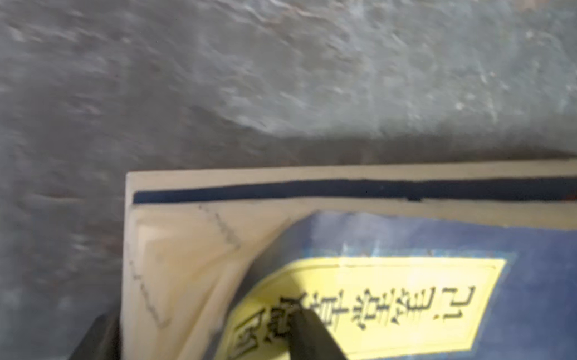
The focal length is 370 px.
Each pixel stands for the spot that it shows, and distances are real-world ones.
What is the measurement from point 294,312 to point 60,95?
0.241ft

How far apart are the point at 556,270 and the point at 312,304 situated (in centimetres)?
7.9

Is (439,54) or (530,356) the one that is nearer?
(439,54)

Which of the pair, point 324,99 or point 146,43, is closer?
point 146,43

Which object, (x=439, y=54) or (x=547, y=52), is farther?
(x=547, y=52)

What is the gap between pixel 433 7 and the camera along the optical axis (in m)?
0.119

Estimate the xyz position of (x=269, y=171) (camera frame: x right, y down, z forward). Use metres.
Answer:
(-0.006, -0.002, 0.107)

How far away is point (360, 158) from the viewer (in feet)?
0.404

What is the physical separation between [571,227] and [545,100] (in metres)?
0.047

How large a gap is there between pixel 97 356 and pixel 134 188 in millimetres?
33

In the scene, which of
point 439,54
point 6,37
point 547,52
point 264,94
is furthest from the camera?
point 547,52

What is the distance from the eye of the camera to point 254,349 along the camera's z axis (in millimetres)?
94

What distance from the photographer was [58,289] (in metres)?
0.087

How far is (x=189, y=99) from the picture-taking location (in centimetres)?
8.9

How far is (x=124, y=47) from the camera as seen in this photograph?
7.7 cm

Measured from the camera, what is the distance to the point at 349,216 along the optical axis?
0.100 m

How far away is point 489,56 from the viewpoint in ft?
0.450

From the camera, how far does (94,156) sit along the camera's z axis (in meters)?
0.081

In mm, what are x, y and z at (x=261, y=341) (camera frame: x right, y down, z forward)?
(-7, 35, 95)

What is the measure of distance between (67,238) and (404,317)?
93 mm

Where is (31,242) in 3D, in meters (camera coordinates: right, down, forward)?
(-0.060, 0.014, 0.080)

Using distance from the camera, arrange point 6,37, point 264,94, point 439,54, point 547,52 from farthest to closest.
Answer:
1. point 547,52
2. point 439,54
3. point 264,94
4. point 6,37

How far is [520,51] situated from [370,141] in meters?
0.063
